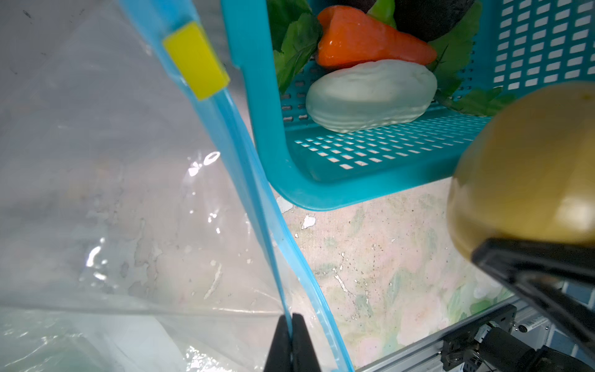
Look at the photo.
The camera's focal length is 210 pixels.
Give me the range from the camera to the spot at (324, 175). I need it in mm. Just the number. 109
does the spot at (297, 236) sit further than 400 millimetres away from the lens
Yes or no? no
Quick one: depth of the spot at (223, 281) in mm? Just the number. 206
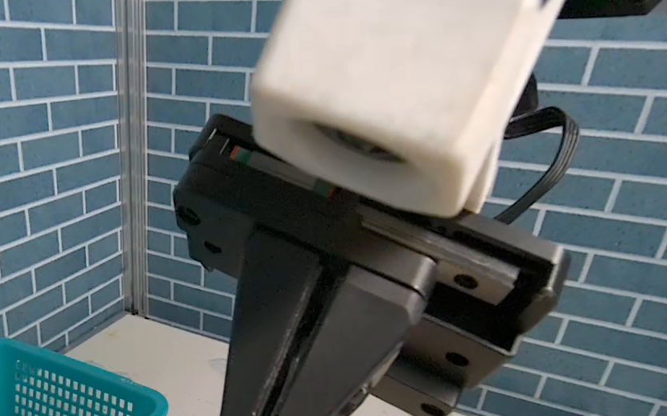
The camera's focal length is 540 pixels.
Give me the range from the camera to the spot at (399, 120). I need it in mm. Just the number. 71
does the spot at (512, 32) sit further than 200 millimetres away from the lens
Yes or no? no
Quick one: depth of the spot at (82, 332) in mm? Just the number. 813
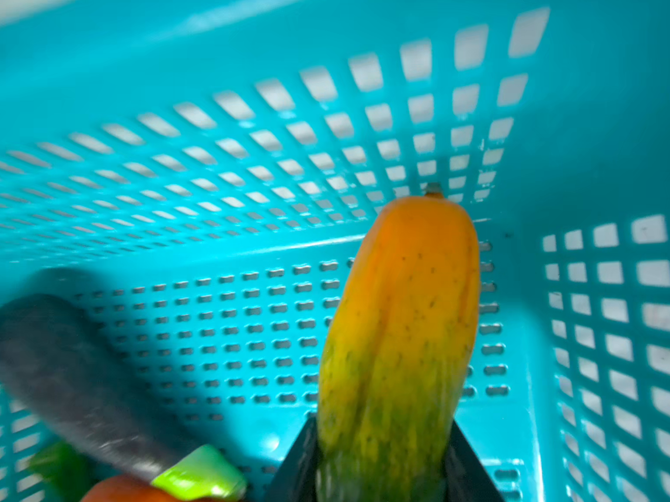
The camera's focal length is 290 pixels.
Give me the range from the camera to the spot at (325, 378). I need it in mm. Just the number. 73
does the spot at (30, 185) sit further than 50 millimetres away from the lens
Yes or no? yes
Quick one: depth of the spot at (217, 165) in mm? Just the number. 95
